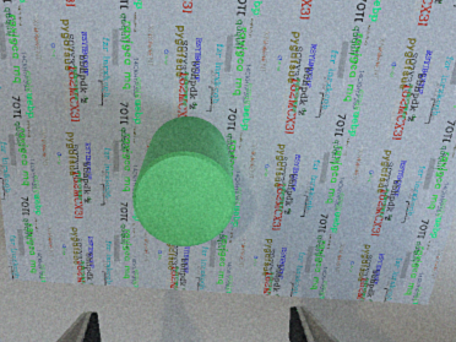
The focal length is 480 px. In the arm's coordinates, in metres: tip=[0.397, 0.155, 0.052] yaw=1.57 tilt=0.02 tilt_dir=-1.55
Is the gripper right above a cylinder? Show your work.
Cylinder: at (185, 183)
Where the gripper would land: (196, 228)
Gap right in the picture ≈ -0.002 m
Gap up in the picture ≈ 0.049 m
Picture right, in the arm's axes = (cos(yaw), sin(yaw)) = (cos(1.57), sin(1.57)) = (0.001, 1.000)
Picture up, in the arm's axes = (-sin(yaw), cos(yaw)) = (-1.000, 0.001)
Move = gap right × picture right + gap up × picture up = -0.002 × (0.001, 1.000) + 0.049 × (-1.000, 0.001) = (-0.049, -0.002) m
New position = tip + move = (0.397, 0.155) + (-0.049, -0.002) = (0.348, 0.153) m
Distance to move = √((-0.049)² + (-0.002)²) = 0.049 m
Lined up (within 0.02 m)? 0.049 ≥ 0.02, so no
